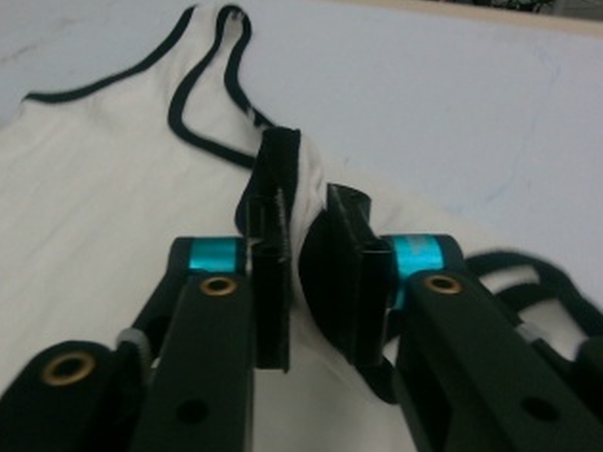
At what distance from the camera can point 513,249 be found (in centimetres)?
18.0

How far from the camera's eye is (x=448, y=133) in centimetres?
23.5

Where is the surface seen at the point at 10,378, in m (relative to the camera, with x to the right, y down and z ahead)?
(-0.110, 0.058, 0.147)

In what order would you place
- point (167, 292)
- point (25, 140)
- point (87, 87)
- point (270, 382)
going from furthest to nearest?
point (87, 87), point (25, 140), point (270, 382), point (167, 292)

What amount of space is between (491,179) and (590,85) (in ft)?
0.359

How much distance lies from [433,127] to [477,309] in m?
0.190

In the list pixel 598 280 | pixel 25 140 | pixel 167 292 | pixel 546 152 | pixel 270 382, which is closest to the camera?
pixel 167 292

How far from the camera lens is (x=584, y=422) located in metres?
0.049

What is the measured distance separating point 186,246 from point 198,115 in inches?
7.60

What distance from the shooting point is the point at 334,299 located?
9.5 cm

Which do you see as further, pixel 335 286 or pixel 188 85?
pixel 188 85

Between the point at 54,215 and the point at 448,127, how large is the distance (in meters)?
0.218

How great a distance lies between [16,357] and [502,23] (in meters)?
0.366

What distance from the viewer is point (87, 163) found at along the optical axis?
235mm

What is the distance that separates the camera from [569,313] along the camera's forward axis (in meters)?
0.160

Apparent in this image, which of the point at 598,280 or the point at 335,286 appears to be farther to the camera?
the point at 598,280

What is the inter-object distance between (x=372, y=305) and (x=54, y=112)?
287mm

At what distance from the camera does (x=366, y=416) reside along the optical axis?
133 millimetres

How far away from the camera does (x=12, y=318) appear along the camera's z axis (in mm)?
165

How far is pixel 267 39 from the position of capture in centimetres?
32.9

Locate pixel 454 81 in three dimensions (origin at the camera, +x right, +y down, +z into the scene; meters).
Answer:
(0.095, -0.091, 0.269)

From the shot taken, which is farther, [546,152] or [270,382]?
[546,152]

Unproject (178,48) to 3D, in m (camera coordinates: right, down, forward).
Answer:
(-0.098, -0.141, 0.322)
